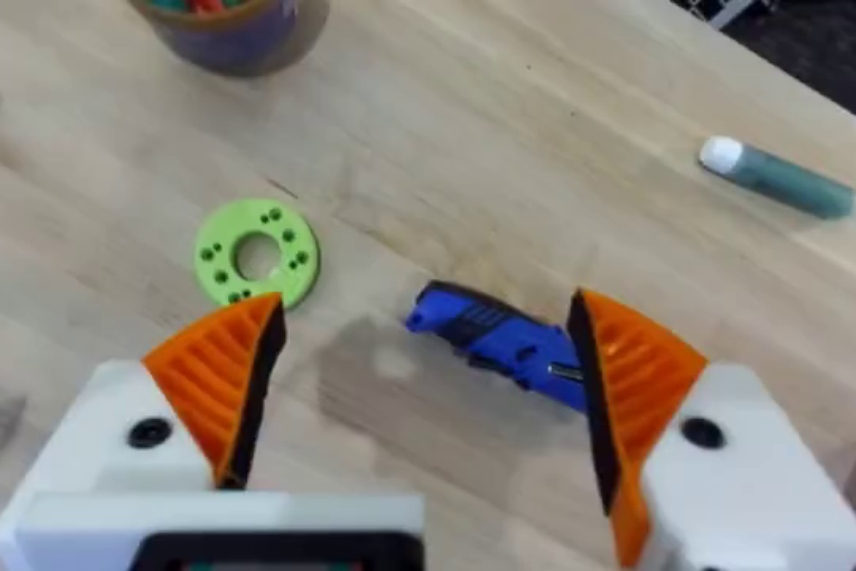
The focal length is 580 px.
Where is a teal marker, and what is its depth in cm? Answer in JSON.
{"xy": [780, 176], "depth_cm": 47.8}
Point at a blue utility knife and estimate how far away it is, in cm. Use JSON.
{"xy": [493, 341], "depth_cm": 42.6}
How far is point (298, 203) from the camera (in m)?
0.456
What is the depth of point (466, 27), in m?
0.485
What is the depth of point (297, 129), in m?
0.461
